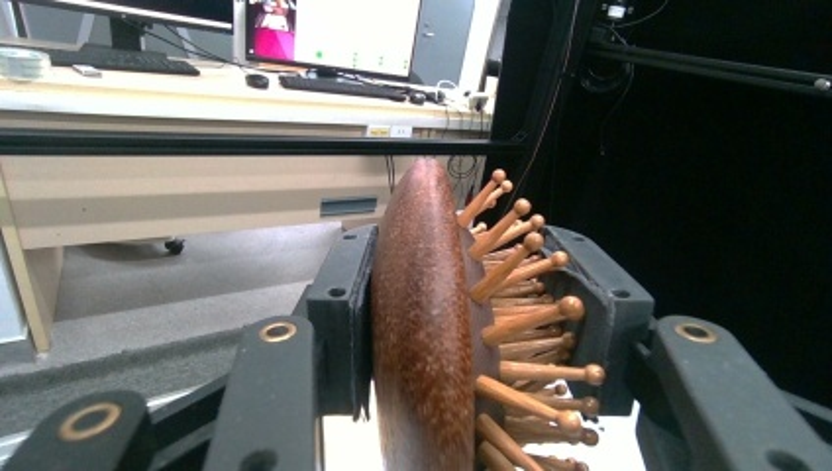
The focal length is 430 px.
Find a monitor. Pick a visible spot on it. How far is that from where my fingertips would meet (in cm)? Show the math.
Where the fingertips would meet: at (453, 263), depth ≈ 11.4 cm
Monitor: at (342, 36), depth ≈ 153.2 cm
Forward = object depth − fingertip depth = 153.2 − 11.4 = 141.8 cm
Right of the fingertips ≈ -27.9 cm
Down from the fingertips ≈ -72.8 cm
Distance = √(forward² + right² + down²) = √(141.8² + (-27.9)² + (-72.8)²) = 161.8 cm
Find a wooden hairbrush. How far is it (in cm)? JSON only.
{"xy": [489, 399], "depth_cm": 7.9}
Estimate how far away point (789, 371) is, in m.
1.000
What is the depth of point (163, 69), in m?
1.221
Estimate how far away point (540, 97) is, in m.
1.286
